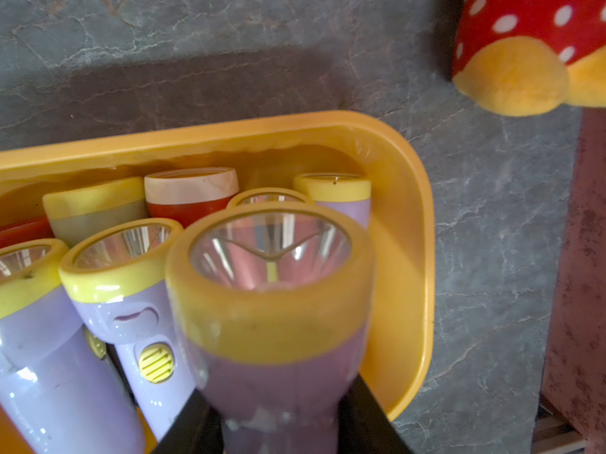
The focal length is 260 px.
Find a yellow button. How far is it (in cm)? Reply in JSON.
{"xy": [156, 356], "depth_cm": 10.5}
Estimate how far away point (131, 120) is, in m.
0.154
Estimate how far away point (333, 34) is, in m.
0.163
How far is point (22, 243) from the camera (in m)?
0.111
